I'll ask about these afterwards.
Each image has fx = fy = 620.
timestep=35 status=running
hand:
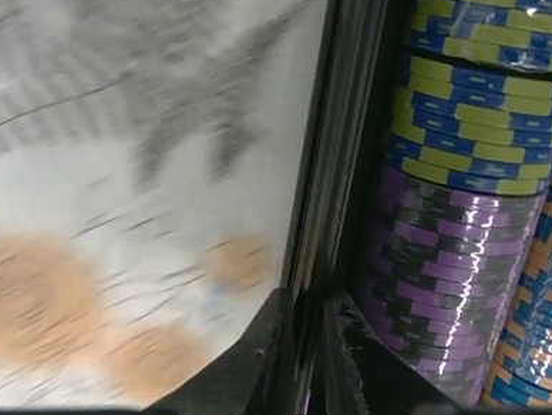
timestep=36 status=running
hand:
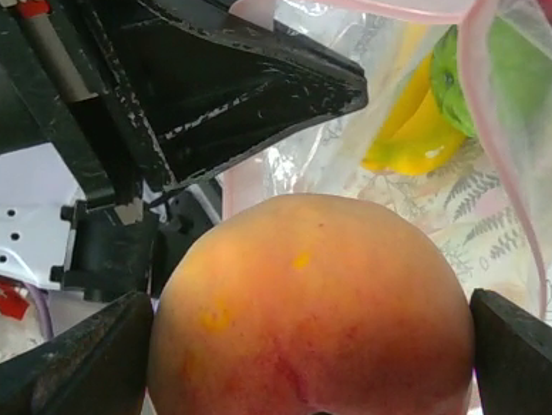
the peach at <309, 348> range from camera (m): 0.116
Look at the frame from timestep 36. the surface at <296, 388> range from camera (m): 0.119
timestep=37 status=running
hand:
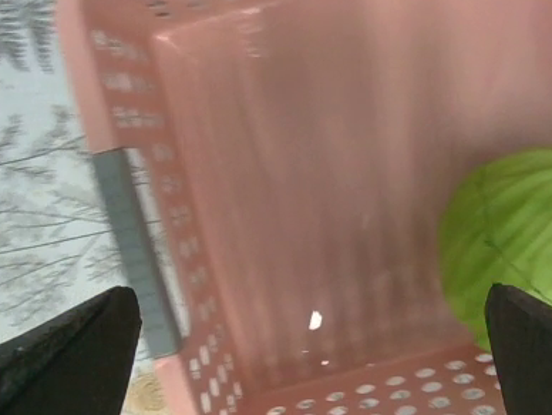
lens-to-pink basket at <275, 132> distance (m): 0.304
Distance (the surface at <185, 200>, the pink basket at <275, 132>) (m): 0.054
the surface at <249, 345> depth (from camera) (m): 0.314
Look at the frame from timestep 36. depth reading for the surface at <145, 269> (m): 0.503
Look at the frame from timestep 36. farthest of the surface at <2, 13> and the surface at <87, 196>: surface at <87, 196>
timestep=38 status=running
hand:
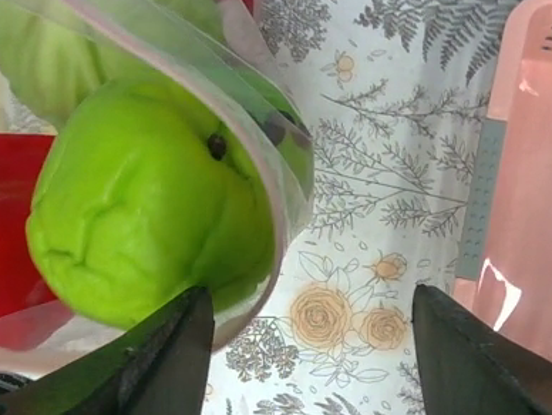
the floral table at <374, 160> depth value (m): 0.394
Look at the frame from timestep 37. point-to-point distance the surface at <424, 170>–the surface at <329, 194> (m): 0.049
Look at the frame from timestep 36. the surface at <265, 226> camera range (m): 0.127
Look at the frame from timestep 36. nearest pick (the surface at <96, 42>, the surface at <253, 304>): surface at <253, 304>
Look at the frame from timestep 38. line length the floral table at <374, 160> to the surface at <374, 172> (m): 0.007
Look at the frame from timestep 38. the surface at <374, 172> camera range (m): 0.393
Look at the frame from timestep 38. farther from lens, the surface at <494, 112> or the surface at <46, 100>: surface at <494, 112>
